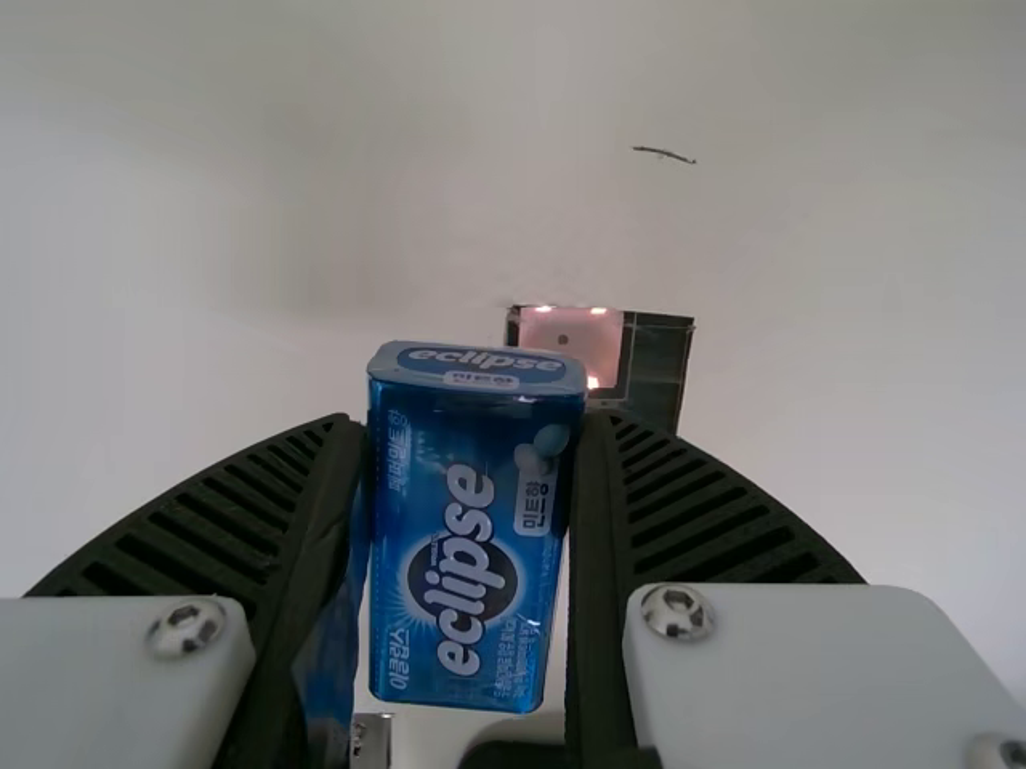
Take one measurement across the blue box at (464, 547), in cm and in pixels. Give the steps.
True span ~ 7.4 cm
Edge pixels: (454, 705), (478, 348)
Span in the image = sqrt((478 - 454)**2 + (705 - 348)**2) = 358 px
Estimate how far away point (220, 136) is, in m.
0.20
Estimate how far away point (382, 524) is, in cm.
11.9
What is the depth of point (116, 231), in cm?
21.0
